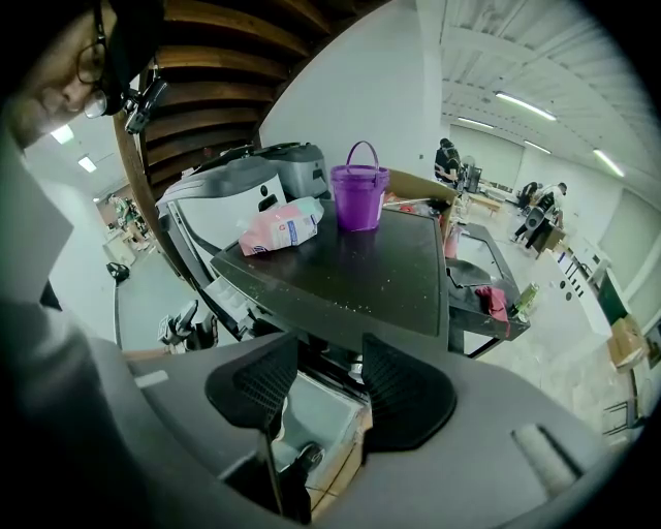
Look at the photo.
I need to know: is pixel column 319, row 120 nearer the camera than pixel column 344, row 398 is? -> no
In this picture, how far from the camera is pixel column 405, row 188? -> 0.910 meters
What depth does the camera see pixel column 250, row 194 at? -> 0.606 meters
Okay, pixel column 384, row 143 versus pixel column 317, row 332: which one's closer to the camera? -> pixel column 317, row 332
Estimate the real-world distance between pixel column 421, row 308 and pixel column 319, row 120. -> 1.646 meters
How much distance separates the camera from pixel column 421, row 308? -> 0.249 meters
